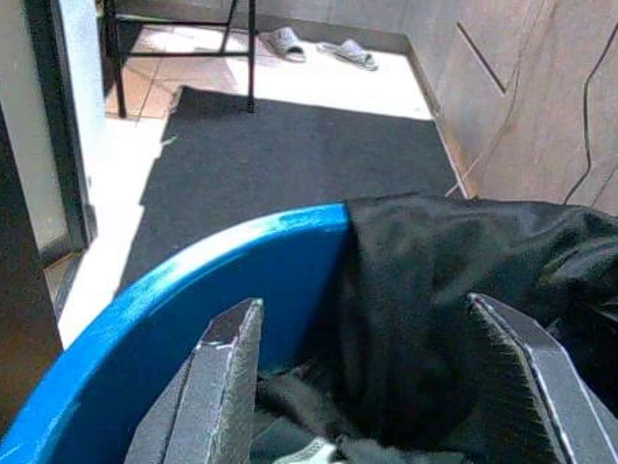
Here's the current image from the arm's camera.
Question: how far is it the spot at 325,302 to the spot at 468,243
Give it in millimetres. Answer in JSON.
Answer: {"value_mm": 72}

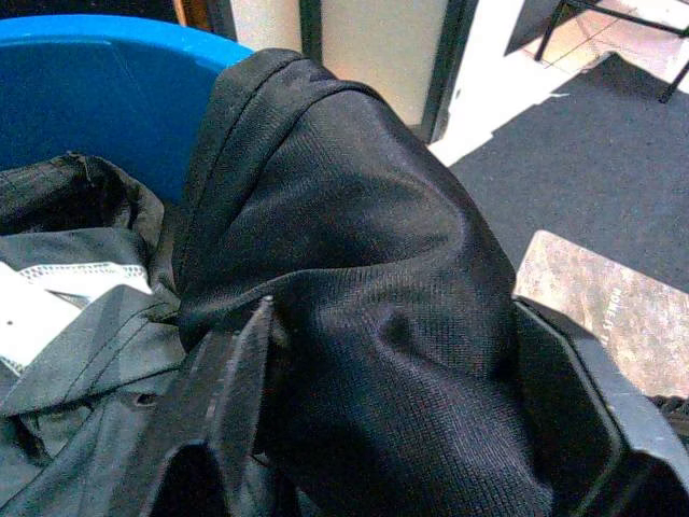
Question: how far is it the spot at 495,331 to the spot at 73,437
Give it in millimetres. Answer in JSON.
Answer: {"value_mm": 148}

